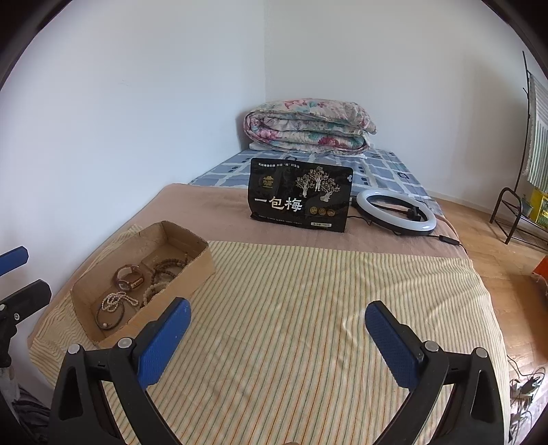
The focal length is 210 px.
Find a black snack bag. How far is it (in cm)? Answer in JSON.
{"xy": [309, 195], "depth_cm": 46.1}
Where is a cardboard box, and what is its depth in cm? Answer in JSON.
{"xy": [164, 240], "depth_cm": 42.4}
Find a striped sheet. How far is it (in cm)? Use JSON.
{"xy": [276, 359], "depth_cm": 24.4}
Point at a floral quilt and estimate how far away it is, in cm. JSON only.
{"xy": [311, 125], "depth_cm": 103.7}
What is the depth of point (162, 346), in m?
0.072
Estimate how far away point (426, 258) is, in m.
0.380
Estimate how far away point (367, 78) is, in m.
1.100
